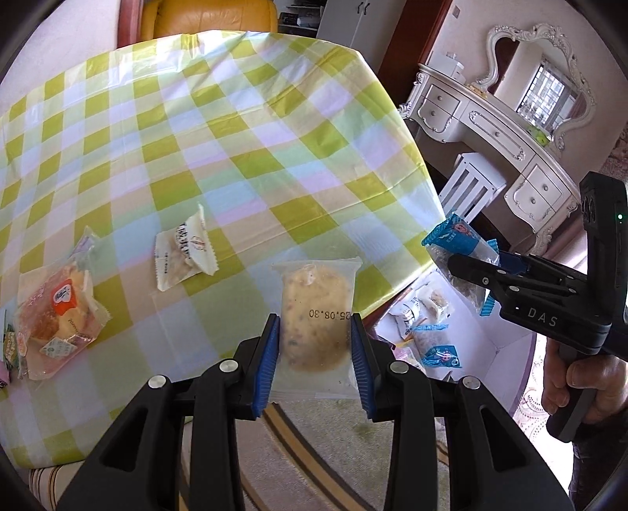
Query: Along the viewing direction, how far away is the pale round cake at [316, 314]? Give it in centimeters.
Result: ~11.4 cm
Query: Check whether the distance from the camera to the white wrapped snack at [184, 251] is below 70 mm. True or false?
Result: false
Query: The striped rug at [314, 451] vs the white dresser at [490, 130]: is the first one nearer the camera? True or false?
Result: true
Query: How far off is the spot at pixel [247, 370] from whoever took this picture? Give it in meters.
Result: ~0.075 m
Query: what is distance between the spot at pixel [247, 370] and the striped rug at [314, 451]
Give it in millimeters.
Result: ~83 mm
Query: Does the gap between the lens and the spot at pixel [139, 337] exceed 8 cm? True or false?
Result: true
